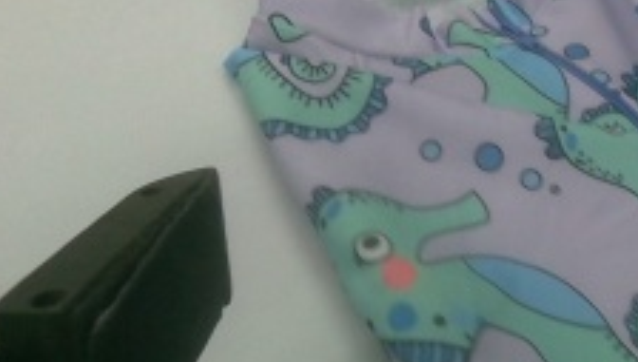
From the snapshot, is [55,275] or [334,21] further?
[334,21]

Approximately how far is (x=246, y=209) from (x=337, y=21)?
0.243 ft

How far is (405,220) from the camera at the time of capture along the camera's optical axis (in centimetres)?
16.3

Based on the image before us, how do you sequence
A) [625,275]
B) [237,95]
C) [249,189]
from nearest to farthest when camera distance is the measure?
[625,275]
[249,189]
[237,95]

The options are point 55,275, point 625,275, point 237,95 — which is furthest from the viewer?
point 237,95

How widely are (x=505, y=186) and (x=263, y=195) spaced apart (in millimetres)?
68

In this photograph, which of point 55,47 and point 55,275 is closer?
point 55,275

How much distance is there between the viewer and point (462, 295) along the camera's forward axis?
148mm

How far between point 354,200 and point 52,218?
0.261ft

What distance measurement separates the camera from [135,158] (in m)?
0.189

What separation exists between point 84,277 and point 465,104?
0.450 feet

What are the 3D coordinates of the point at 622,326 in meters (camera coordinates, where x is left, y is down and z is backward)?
(-0.076, 0.037, -0.145)

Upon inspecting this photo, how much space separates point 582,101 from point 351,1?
8.6 centimetres

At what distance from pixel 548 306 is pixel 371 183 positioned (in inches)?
2.25

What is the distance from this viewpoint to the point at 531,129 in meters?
0.179

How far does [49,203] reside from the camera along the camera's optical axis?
18.1cm

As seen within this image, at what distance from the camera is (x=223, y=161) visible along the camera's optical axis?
187mm

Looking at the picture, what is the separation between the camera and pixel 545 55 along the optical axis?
7.87 inches

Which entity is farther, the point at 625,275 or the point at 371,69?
the point at 371,69

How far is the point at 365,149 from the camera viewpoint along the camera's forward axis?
0.178 metres

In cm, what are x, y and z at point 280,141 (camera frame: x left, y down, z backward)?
(1.0, -1.2, -18.2)

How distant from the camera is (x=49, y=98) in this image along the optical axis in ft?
0.673

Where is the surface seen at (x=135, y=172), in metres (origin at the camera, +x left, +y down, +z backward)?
(0.050, -0.003, -0.186)
